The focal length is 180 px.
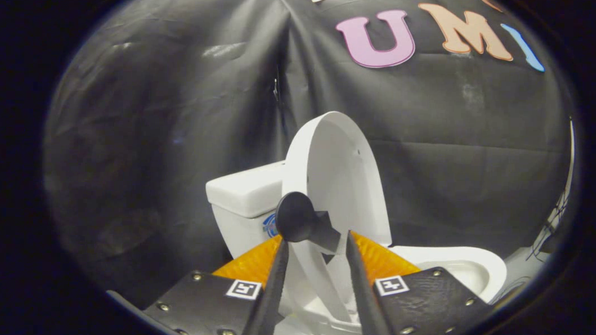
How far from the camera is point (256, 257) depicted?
0.105 meters

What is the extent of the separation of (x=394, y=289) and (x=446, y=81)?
28.01 inches

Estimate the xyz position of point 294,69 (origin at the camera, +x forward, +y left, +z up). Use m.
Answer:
(0.681, 0.028, 0.473)

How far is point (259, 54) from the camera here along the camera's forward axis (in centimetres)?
57.8

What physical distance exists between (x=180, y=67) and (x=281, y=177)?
22.99 inches

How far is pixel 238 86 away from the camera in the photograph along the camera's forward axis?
1.811ft

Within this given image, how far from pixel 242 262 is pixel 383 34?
2.886 feet

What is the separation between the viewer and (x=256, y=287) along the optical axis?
6.8 cm

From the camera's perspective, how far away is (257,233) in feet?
0.652

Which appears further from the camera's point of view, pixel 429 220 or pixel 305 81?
pixel 305 81

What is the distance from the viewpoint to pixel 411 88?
510 mm

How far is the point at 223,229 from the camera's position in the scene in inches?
10.29

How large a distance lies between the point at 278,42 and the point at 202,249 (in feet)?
3.127

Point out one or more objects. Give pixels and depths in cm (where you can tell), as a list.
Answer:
- black knob (296, 217)
- raised toilet lid (334, 174)
- white toilet (458, 270)
- white tank (244, 192): 19.6 cm

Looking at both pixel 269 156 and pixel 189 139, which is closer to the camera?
pixel 189 139

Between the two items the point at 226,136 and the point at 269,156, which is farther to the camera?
the point at 269,156

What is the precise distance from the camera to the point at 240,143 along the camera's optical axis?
576mm

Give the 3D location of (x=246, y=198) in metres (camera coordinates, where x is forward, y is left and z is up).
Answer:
(0.194, 0.057, -0.039)
